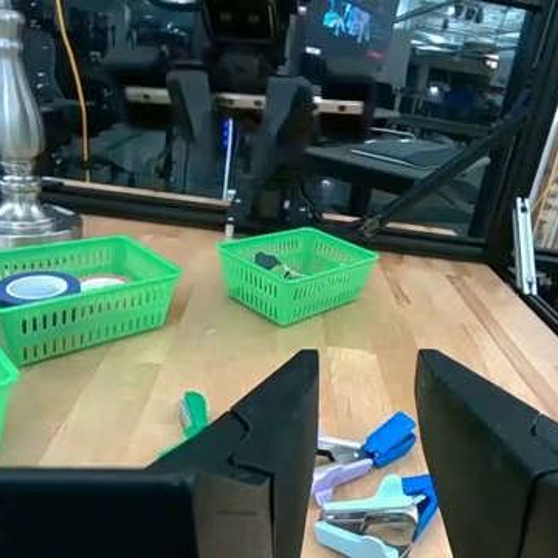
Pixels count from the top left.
- Distance from the end of the fingers to the green tray @ x=41, y=330, please. Answer in inches.
- Roughly 13.6 in
- Looking at the gripper, is the blue tape roll off to its left or its right?
- Left
- Do you know how far the fingertips are from the claw-shaped stapler remover @ x=354, y=456? Answer in inches.
- Roughly 9.5 in
- How far does the hand need to go straight ahead to be even with the blue tape roll? Answer in inches.
- Roughly 11.2 in
